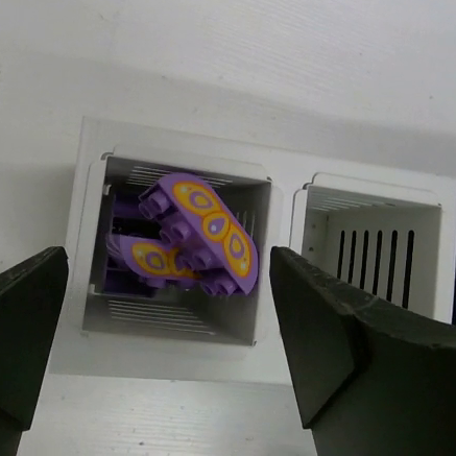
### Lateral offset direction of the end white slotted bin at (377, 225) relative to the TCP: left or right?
Should be right.

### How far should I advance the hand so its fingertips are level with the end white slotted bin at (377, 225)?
Roughly 6.6 centimetres ahead of the tips.

